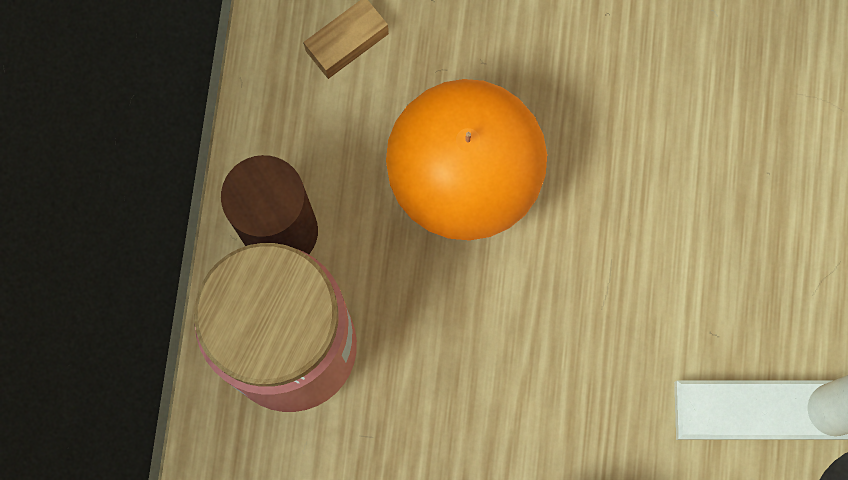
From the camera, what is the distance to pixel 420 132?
2.321 feet

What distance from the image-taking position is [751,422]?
73.5 centimetres

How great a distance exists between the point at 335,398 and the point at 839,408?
25.4cm

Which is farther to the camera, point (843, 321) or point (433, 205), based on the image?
point (843, 321)

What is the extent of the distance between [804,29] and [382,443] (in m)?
0.324

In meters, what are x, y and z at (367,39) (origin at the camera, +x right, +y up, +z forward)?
(-0.031, 0.109, 0.775)

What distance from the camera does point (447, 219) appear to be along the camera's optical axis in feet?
2.339

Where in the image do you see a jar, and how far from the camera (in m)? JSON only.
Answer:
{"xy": [275, 327], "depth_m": 0.638}

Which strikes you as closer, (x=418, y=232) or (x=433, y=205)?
(x=433, y=205)

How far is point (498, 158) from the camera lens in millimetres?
701

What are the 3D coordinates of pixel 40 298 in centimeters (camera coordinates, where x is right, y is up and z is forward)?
(-29.1, -4.4, 108.7)

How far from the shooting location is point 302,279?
64.2cm

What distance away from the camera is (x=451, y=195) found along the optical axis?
2.306 feet

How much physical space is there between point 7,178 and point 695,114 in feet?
1.563

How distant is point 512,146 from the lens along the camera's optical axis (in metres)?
0.705

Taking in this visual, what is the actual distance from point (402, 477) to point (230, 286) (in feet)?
0.533

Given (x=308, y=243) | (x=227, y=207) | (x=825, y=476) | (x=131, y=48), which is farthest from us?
(x=131, y=48)

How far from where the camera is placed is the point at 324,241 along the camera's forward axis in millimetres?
769
